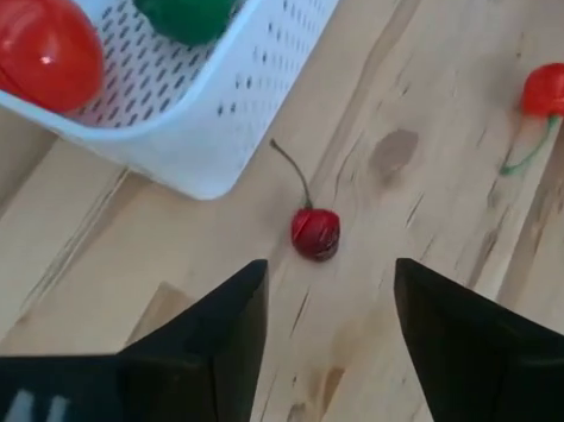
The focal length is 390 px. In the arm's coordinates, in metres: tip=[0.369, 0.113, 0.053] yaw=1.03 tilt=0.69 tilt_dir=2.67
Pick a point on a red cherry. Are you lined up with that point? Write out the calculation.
Red cherry: pixel (314, 225)
Spot straight below the gripper: (327, 298)
Error right in the picture ~ -0.005 m
Error up in the picture ~ 0.030 m
Picture right, in the arm's axes = (cos(yaw), sin(yaw)) = (cos(1.03), sin(1.03)) = (0.515, 0.857)
Picture up, in the arm's axes = (-sin(yaw), cos(yaw)) = (-0.857, 0.515)
Move = error right * picture right + error up * picture up = -0.005 * (0.515, 0.857) + 0.030 * (-0.857, 0.515) = (-0.028, 0.011) m
New position = tip + move = (0.369, 0.113) + (-0.028, 0.011) = (0.341, 0.124) m
Distance to move = sqrt((-0.028)**2 + 0.011**2) = 0.030 m
Lined up (within 0.02 m)? 0.030 >= 0.02, so no
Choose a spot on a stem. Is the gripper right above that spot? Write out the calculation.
Stem: pixel (273, 143)
Spot straight below the gripper: (327, 298)
Error right in the picture ~ -0.026 m
Error up in the picture ~ 0.076 m
Picture right, in the arm's axes = (cos(yaw), sin(yaw)) = (cos(1.03), sin(1.03)) = (0.515, 0.857)
Picture up, in the arm's axes = (-sin(yaw), cos(yaw)) = (-0.857, 0.515)
Move = error right * picture right + error up * picture up = -0.026 * (0.515, 0.857) + 0.076 * (-0.857, 0.515) = (-0.079, 0.017) m
New position = tip + move = (0.369, 0.113) + (-0.079, 0.017) = (0.290, 0.130) m
Distance to move = sqrt((-0.079)**2 + 0.017**2) = 0.081 m
Lined up (within 0.02 m)? 0.081 >= 0.02, so no
